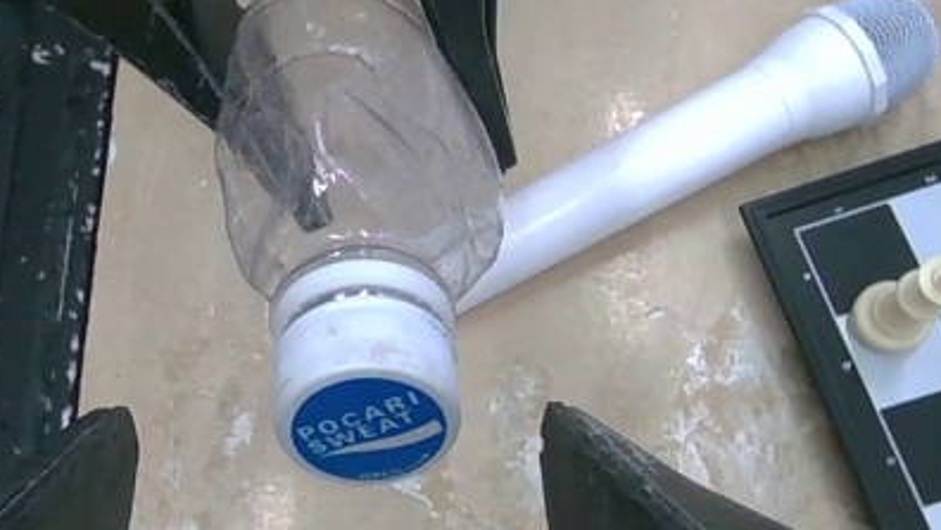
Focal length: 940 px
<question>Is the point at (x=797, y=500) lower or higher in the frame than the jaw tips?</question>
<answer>Lower.</answer>
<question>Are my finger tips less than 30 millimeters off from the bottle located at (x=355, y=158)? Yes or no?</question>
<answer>No.</answer>
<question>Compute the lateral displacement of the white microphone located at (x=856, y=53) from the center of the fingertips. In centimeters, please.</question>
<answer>Right: 18.5 centimeters.</answer>
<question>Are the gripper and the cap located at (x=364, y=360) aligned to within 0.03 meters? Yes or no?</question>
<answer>Yes.</answer>
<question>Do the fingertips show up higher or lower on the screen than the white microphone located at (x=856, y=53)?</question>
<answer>Lower.</answer>
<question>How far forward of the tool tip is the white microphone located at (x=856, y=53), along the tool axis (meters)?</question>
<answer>About 0.203 meters.</answer>
